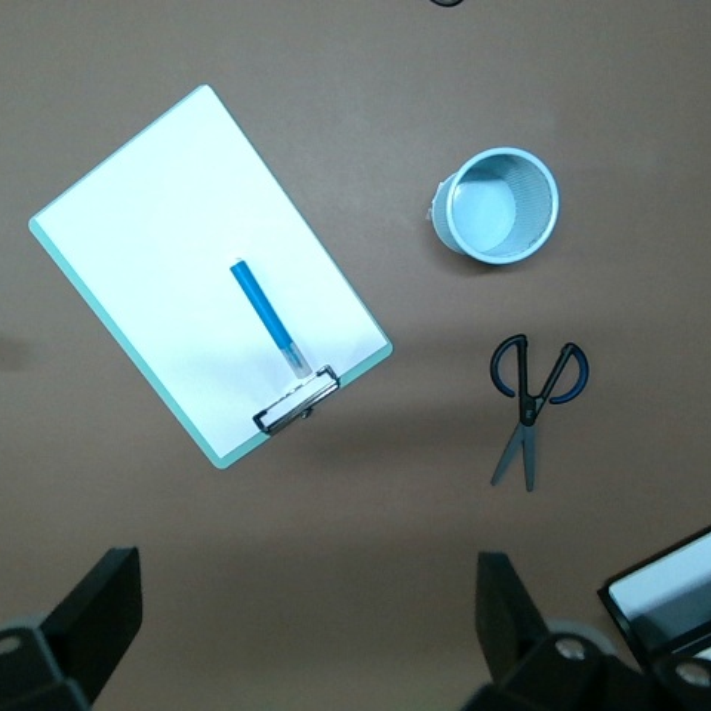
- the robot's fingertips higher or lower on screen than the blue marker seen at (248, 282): lower
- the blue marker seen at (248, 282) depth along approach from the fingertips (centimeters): 39.8
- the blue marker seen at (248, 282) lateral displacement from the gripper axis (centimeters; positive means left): 8.4
